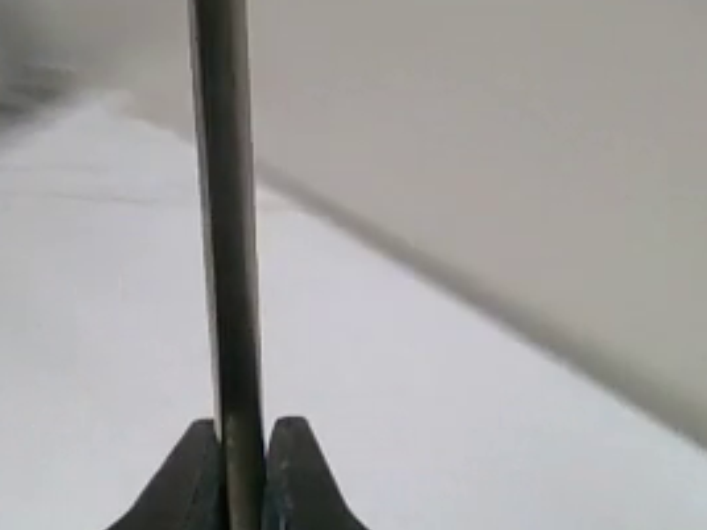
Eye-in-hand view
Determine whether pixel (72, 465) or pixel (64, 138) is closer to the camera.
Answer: Pixel (72, 465).
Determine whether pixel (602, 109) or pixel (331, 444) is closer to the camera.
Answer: Pixel (602, 109).
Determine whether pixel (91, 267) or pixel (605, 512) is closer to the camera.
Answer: Pixel (605, 512).
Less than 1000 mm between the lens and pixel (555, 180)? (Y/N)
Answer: Y.
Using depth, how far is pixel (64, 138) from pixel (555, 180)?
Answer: About 411 mm.
